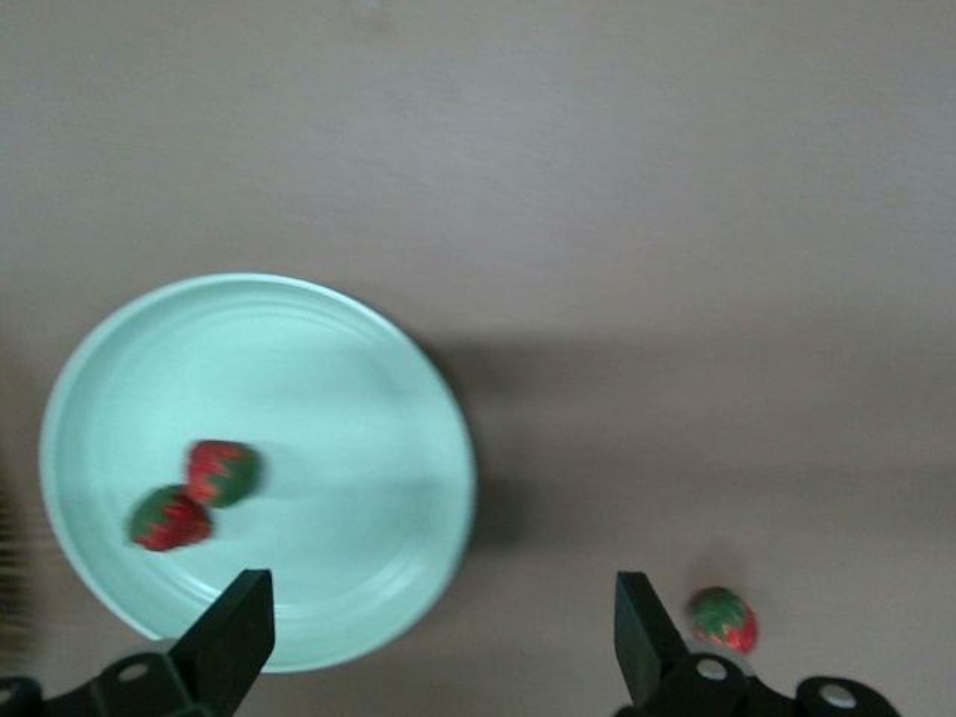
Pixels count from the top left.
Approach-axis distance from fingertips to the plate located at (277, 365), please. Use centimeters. 12.2
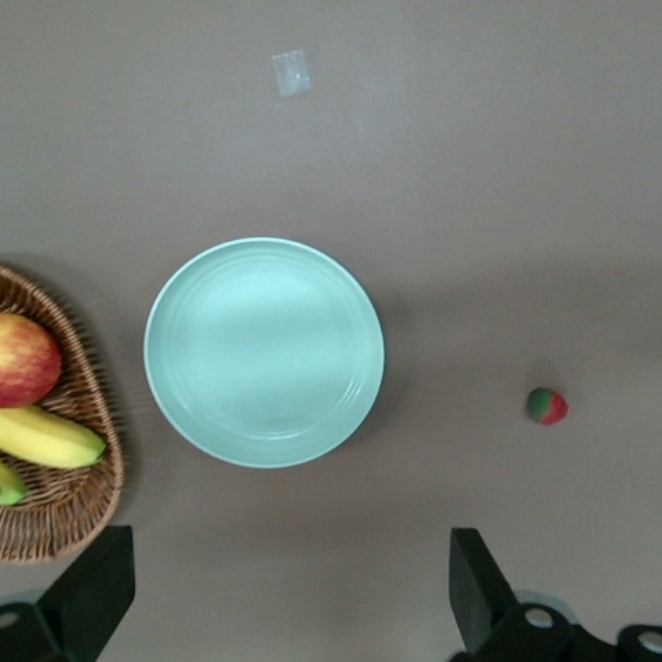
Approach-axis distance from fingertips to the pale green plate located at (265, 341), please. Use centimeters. 30.1
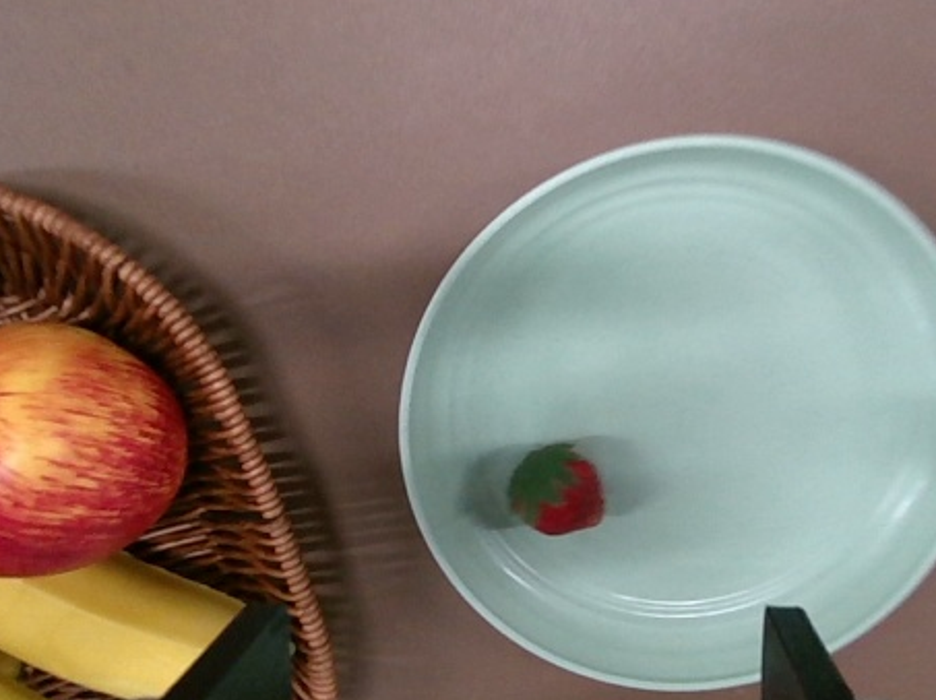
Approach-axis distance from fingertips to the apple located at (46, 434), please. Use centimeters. 5.0
